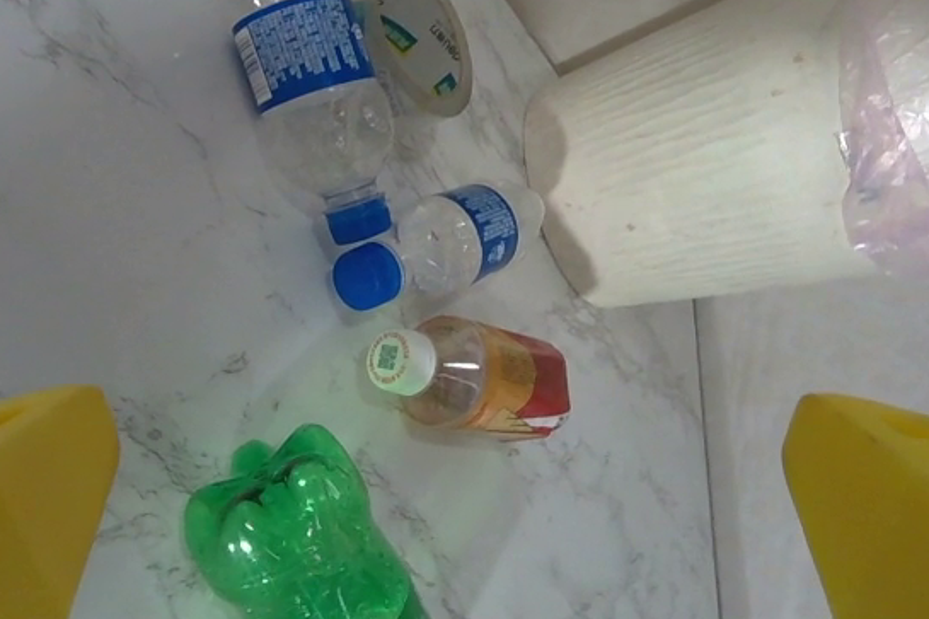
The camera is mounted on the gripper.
The white cap sits twenty-two centimetres from the gripper's fingertips.
The remaining forward travel before the fingers are even with the blue label at (302,45) is twenty-two centimetres.
The approach depth from the fingertips to the green bottle at (283,536) is about seven centimetres.
The straight-line distance between the gripper tips and the larger blue-labelled bottle at (321,101) is twenty-two centimetres.
